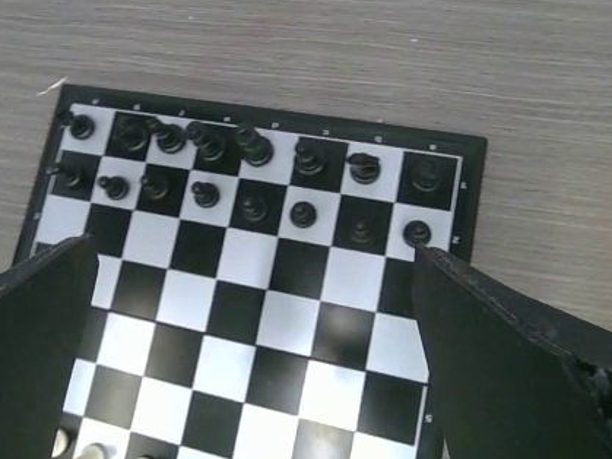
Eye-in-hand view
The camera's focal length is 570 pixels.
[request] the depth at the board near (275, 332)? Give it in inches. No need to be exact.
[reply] ~13 inches
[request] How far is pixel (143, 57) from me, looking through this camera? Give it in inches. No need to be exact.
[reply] ~15 inches
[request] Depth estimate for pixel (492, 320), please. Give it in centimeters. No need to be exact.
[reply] ~10 centimeters
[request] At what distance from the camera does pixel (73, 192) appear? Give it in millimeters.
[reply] ~362 millimeters
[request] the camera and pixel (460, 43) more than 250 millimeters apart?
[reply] Yep
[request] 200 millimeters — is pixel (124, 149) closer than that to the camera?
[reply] Nope
